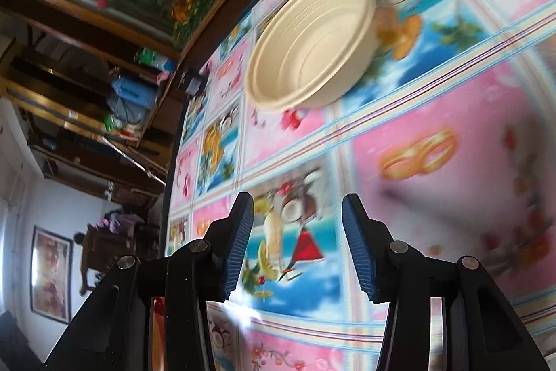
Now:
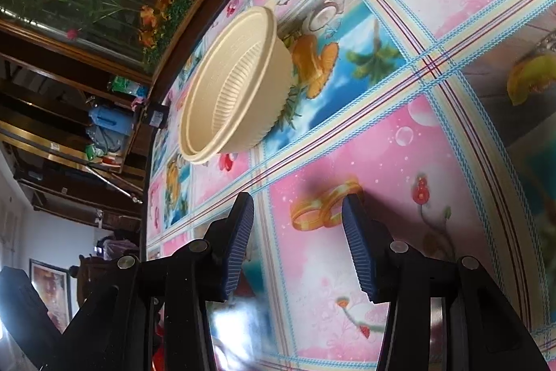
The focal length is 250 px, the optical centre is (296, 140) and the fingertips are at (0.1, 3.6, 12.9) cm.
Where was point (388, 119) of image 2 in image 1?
[477, 79]
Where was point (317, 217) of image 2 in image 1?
[410, 165]
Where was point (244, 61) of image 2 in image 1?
[315, 26]
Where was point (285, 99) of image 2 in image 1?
[371, 59]
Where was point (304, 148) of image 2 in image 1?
[393, 103]
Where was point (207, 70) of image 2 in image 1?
[275, 31]
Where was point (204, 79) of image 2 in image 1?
[272, 39]
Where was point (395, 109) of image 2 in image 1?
[483, 72]
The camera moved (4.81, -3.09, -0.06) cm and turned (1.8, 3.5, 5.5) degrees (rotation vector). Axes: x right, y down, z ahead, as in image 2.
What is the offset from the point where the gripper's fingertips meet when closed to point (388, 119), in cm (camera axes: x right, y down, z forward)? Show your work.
In image 1: (477, 79)
Lens distortion: too large to triangulate
Depth by eye ≈ 12.4 cm
Right of the camera ≈ 4.8 cm
Down from the camera ≈ -1.1 cm
From the fingertips = (right, down, depth) - fingertips = (4.8, -1.1, 12.4) - (0.1, 3.6, 12.9) = (4.7, -4.7, -0.5) cm
If I closed now, would that point be between the fingertips? no
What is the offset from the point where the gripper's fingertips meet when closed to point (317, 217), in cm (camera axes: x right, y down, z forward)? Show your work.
In image 1: (410, 165)
Lens distortion: too large to triangulate
Depth by eye ≈ 14.1 cm
Right of the camera ≈ 1.2 cm
Down from the camera ≈ 4.5 cm
From the fingertips = (right, down, depth) - fingertips = (1.2, 4.5, 14.1) - (0.1, 3.6, 12.9) = (1.1, 0.9, 1.2) cm
If I closed now, would that point be between the fingertips? maybe
